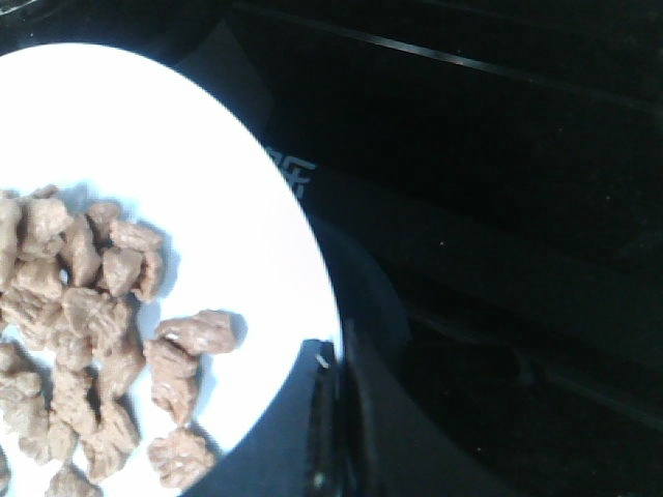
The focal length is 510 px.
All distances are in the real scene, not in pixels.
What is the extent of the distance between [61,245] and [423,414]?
0.114 meters

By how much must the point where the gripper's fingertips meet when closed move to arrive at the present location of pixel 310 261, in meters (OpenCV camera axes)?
(-0.007, -0.026, -0.002)

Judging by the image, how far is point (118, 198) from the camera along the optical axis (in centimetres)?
14.6

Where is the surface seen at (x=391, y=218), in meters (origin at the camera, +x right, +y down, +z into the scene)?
(0.024, -0.007, 0.193)

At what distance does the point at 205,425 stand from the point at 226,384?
0.042ft

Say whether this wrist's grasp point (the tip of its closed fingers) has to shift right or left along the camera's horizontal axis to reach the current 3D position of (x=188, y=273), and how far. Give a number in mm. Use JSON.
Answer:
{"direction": "left", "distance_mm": 42}

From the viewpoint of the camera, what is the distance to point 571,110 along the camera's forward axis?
18.6cm

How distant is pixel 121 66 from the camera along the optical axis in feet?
0.412

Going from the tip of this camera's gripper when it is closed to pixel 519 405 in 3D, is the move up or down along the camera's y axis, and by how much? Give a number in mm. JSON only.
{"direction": "down", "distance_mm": 23}

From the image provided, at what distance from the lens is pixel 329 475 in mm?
66

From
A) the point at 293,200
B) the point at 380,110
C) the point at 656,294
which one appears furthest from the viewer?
the point at 380,110

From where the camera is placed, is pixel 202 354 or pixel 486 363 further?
pixel 486 363

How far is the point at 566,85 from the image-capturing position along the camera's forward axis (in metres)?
0.189

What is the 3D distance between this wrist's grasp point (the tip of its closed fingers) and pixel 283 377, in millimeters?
19

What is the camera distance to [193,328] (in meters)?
0.138

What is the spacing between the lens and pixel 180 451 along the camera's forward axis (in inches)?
5.45

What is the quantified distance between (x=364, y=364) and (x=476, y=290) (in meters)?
0.094

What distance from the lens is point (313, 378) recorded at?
9.3cm

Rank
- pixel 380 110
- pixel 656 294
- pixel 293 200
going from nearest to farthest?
1. pixel 293 200
2. pixel 656 294
3. pixel 380 110

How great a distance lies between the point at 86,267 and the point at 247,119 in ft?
0.341

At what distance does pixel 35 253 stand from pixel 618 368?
0.178 meters

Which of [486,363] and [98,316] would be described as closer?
[98,316]

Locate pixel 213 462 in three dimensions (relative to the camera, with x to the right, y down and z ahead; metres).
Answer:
(-0.030, 0.059, 0.135)

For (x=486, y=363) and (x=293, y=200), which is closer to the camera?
(x=293, y=200)

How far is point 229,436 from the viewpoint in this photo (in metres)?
0.136

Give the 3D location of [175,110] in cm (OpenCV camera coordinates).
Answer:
(-3.8, -3.1, 12.7)

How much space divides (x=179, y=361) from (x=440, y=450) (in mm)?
87
